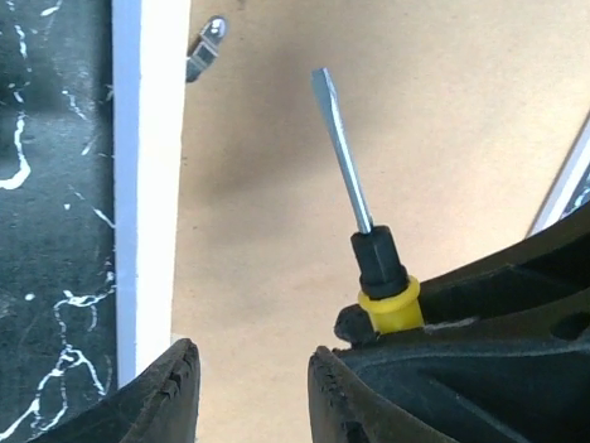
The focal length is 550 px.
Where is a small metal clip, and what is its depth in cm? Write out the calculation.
Position in the image: (212, 34)
Endpoints: (189, 82), (222, 16)
Size in pixels = √((222 - 189)² + (82 - 16)²) = 74 px
True size ≈ 2.3 cm
Depth = focal length · true size / size in pixels = 550 · 2.3 / 74 = 17.1 cm
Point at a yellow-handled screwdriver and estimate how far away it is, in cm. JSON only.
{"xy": [386, 283], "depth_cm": 16.3}
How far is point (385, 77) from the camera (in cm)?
22.8
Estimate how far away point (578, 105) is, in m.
0.341
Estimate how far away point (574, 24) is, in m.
0.287
